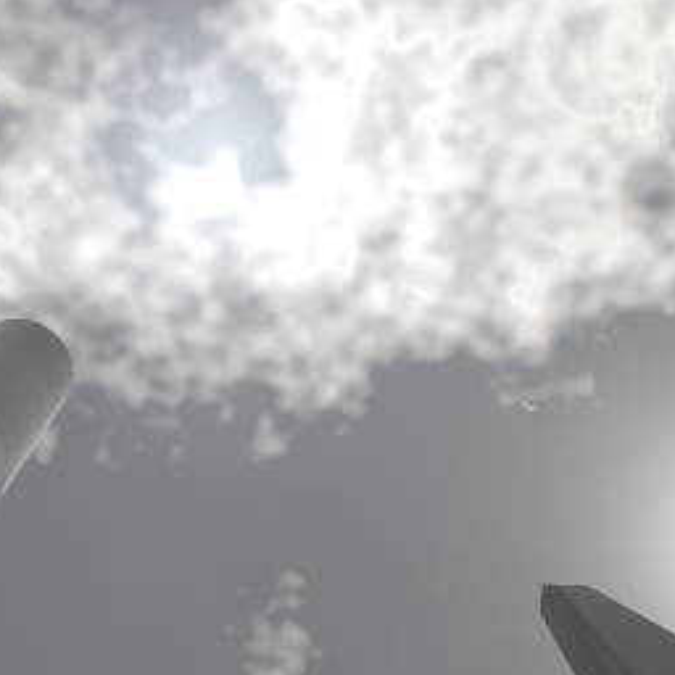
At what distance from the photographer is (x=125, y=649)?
21.5 centimetres

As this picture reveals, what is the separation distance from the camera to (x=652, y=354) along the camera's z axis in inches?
8.18

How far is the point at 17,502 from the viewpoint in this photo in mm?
204

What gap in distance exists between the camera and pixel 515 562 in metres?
0.218

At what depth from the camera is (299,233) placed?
19.4 cm

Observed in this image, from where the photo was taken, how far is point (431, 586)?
21.7 cm
